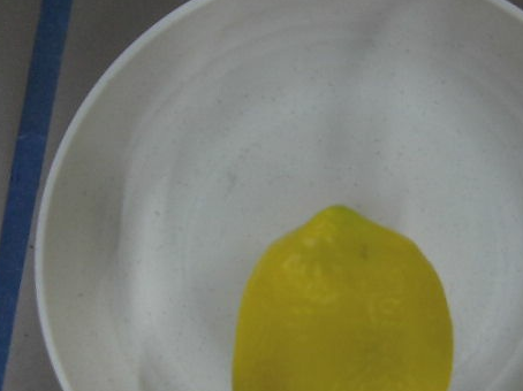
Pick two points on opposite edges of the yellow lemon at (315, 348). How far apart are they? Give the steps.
Physical size ≈ 6.1 cm
Opposite edges: (235, 348), (452, 348)
Apparent size = 452 − 235 = 217 px
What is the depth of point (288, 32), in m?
0.174
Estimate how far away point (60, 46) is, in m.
0.182
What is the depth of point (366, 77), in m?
0.183
